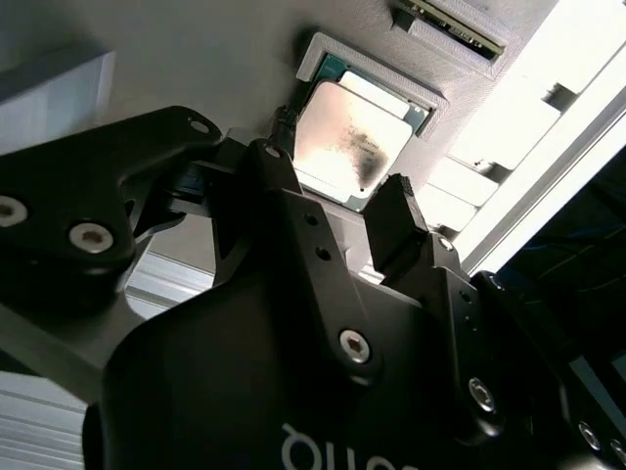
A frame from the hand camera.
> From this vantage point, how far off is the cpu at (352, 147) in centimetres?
15.5 cm
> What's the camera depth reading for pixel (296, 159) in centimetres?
15.9 cm
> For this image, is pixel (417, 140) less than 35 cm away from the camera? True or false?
True
